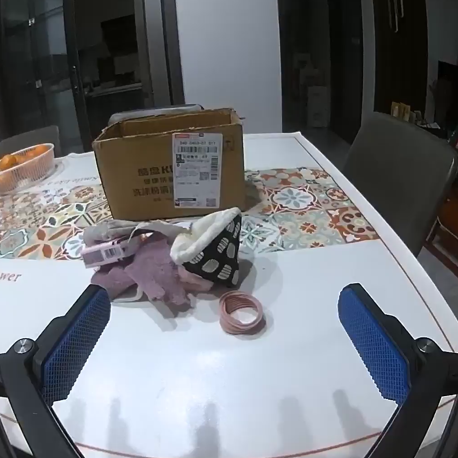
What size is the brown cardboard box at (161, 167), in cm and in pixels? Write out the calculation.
Physical span: about 23.0 cm
Edge pixels: (99, 174), (243, 158)
Span in the image = sqrt((243 - 99)^2 + (174 - 158)^2) = 145 px
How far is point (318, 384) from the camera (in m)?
0.206
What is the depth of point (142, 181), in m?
0.429
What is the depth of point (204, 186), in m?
0.440
